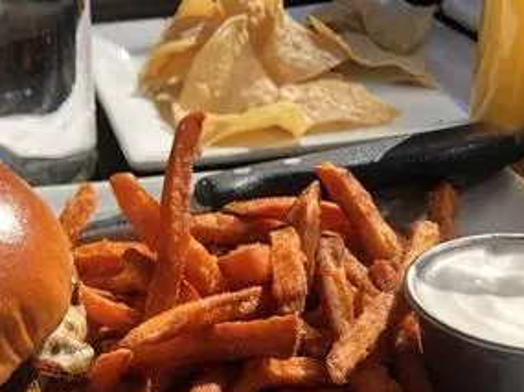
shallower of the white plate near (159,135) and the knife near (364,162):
the knife
